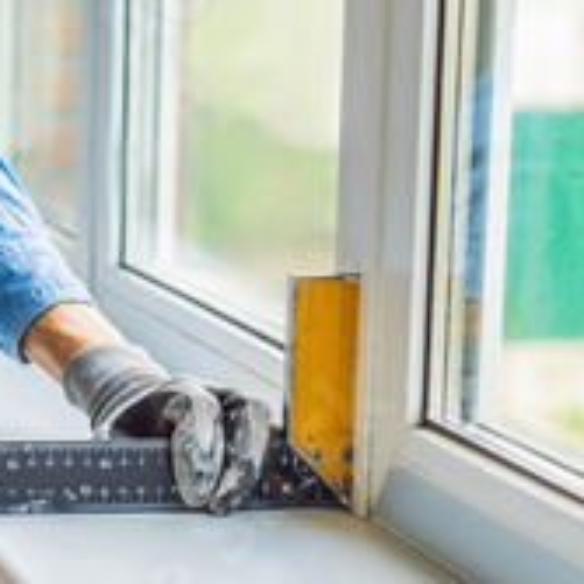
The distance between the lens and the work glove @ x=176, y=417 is 1481 mm.
